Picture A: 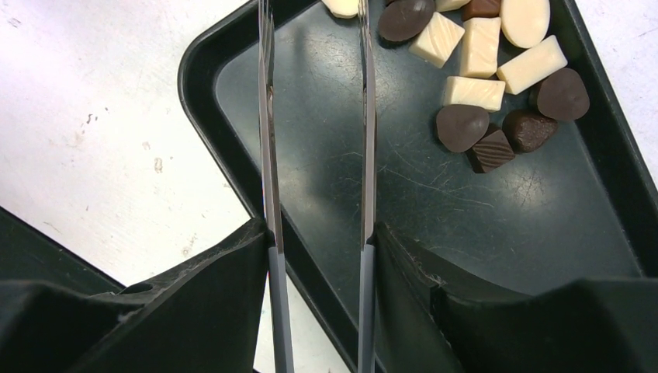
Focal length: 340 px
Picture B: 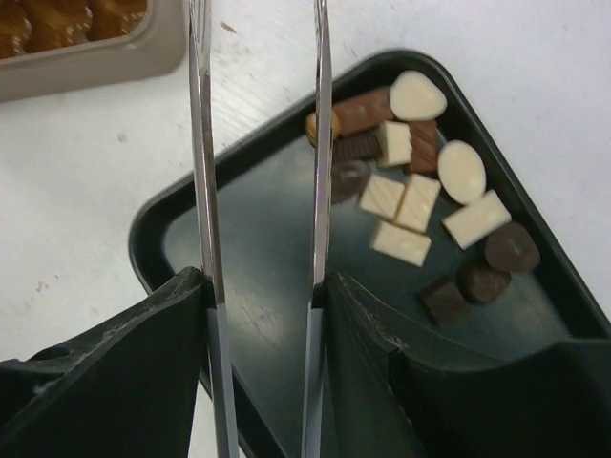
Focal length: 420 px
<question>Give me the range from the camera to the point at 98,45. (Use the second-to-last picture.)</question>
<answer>24 centimetres</answer>
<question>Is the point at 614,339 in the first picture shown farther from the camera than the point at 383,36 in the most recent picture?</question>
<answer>No</answer>
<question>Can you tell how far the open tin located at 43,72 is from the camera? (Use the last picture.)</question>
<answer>26 centimetres</answer>
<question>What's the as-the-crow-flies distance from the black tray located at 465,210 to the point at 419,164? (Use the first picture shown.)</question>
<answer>5 centimetres</answer>
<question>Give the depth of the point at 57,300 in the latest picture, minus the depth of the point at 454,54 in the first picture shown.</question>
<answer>7 centimetres</answer>
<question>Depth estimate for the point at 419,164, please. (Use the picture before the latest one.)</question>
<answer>24 centimetres</answer>
